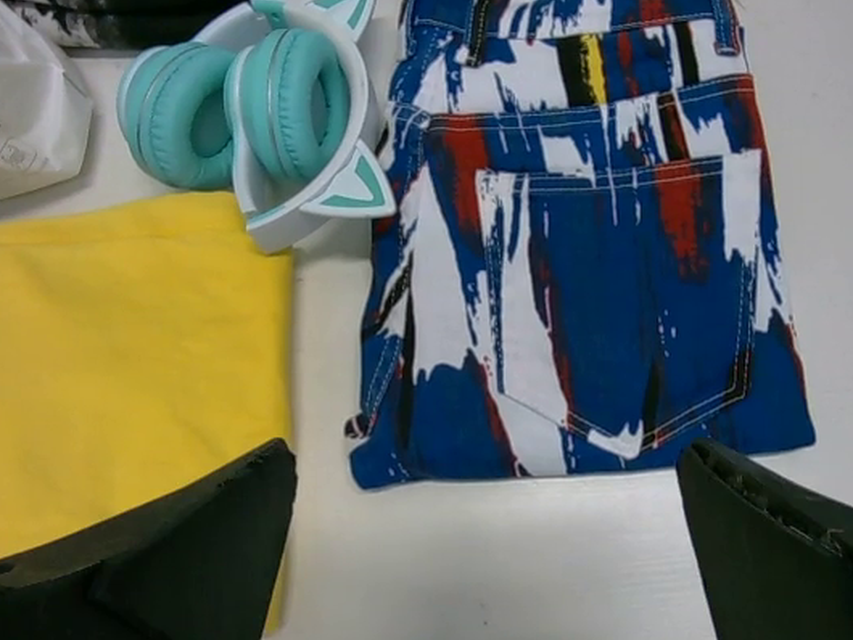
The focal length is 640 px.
If you ran np.fliplr on the photo, which side would the black-and-white garment @ (135, 5) appear on, right or left? Answer in JSON. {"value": "right"}
When adding a border on one side to centre the yellow garment @ (132, 327), which side is left without a border, left or right? Answer in JSON. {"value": "right"}
